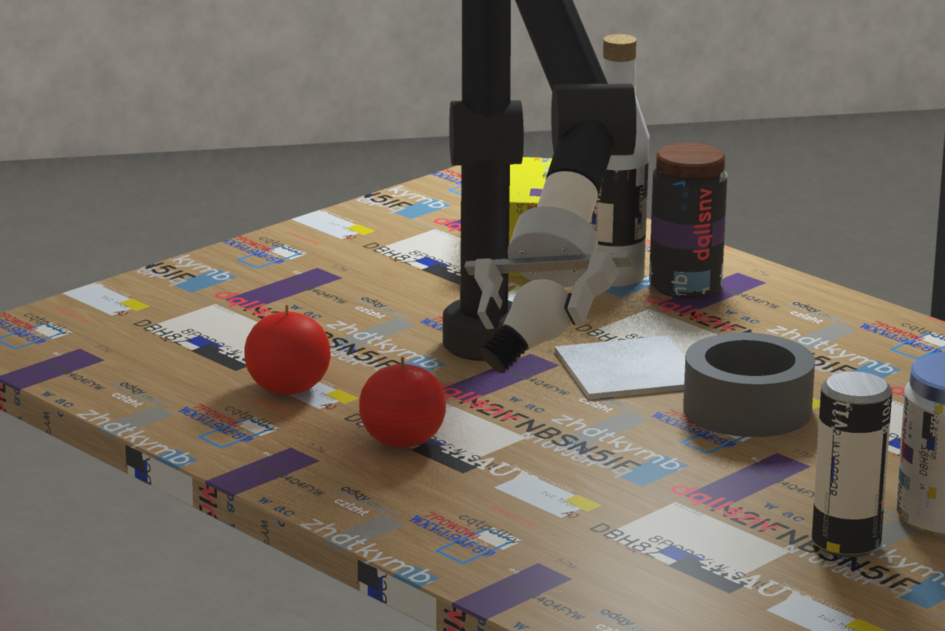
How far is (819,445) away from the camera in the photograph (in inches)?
85.18

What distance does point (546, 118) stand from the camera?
5.18m

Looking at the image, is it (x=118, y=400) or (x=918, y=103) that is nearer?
(x=118, y=400)

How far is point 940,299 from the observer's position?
4185 millimetres

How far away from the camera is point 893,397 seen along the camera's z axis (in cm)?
245.6

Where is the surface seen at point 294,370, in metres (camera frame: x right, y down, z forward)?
(-0.150, 0.046, 2.412)

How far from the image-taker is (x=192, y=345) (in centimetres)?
254.4

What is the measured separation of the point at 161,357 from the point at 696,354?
472 mm

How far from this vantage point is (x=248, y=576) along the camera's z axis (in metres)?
3.60

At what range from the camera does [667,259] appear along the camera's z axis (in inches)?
104.00

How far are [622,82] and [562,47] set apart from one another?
0.39 metres

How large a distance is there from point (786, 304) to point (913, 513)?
0.46 m

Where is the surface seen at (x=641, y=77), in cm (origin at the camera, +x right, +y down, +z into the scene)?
(30.6, -42.8, 518.6)

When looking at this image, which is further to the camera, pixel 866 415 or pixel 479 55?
pixel 479 55

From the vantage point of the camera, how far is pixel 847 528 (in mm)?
2168

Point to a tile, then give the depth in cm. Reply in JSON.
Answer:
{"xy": [624, 366], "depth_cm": 249.6}

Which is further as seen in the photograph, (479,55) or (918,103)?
(918,103)

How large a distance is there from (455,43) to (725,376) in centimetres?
277.9

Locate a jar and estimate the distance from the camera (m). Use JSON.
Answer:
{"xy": [688, 220], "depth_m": 2.620}
